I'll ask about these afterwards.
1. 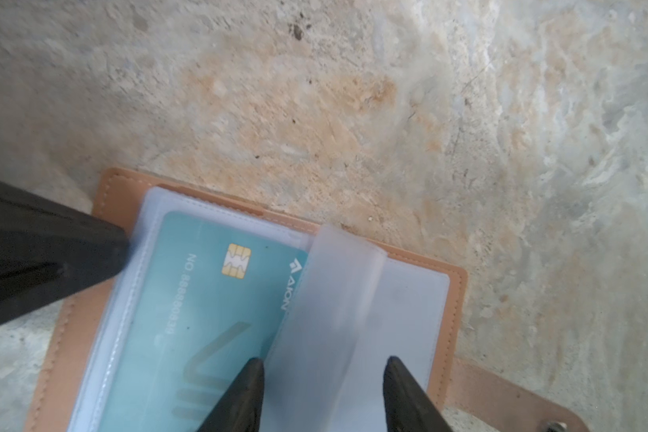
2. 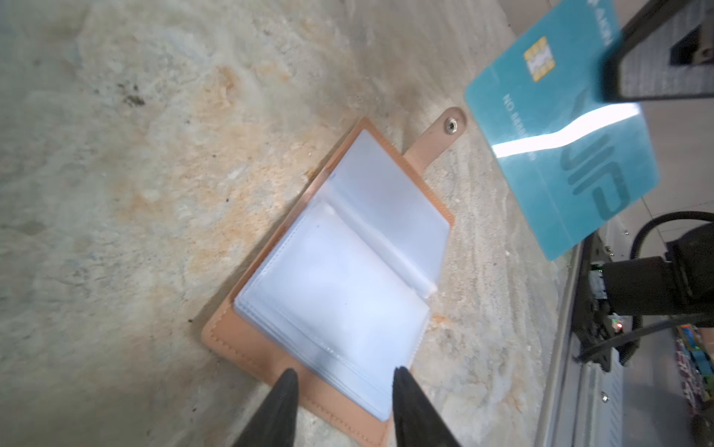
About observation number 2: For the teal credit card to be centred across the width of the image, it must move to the left.
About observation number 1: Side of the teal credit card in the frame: left.
